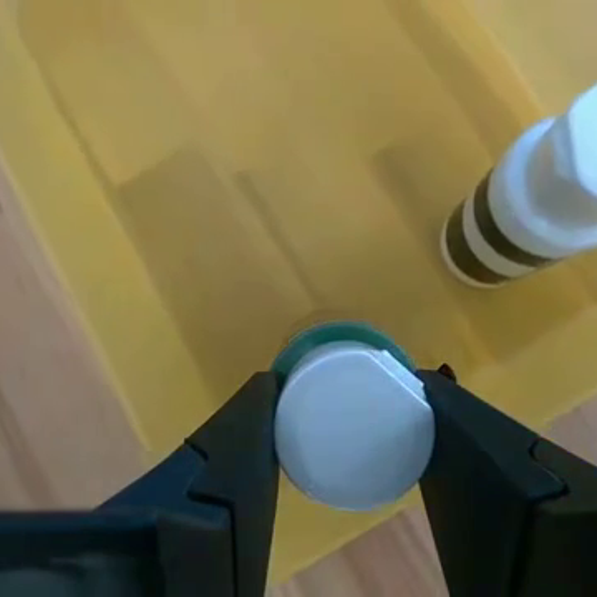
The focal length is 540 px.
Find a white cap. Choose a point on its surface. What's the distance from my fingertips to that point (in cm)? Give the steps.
Where the fingertips would meet: at (352, 391), depth ≈ 10.9 cm
White cap: at (352, 422), depth ≈ 8.8 cm
Ahead = object depth - fingertip depth = 8.8 - 10.9 = -2.1 cm
Right of the fingertips ≈ -0.2 cm
Down from the fingertips ≈ 0.1 cm
Straight-line distance = √(ahead² + right² + down²) = √((-2.1)² + (-0.2)² + 0.1²) = 2.1 cm
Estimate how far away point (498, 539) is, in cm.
6.6
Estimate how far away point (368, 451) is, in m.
0.09
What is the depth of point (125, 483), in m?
0.20
